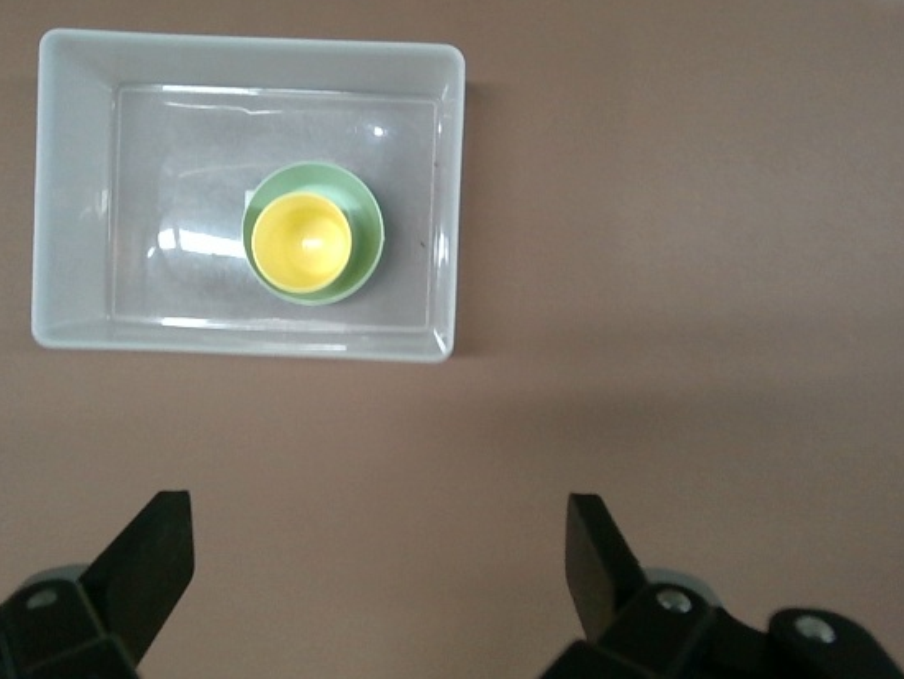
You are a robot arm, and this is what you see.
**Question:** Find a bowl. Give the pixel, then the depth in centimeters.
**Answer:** 362,229, 55.3 centimeters

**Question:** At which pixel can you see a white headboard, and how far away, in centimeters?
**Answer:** I can't find the white headboard in this picture.

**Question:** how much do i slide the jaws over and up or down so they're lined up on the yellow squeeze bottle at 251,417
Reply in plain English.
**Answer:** I can't spot any yellow squeeze bottle.

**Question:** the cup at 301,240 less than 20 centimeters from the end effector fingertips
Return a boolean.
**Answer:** False

